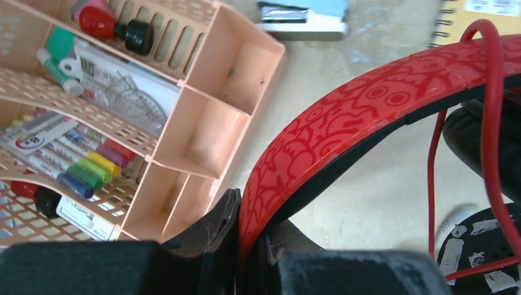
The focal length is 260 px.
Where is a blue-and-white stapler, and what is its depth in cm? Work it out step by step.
Location: (295, 19)
Edge pixels: (261, 20), (344, 20)
Size in pixels = 344 - 261 = 83 px
Actual size ≈ 9.3 cm
Depth = focal length × actual size / size in pixels = 260 × 9.3 / 83 = 29.1 cm
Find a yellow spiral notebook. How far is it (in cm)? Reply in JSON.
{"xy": [460, 11], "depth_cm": 27.4}
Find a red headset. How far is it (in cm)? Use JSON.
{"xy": [437, 78], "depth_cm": 6.8}
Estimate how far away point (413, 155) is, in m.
0.298
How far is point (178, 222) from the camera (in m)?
0.308
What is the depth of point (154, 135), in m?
0.337
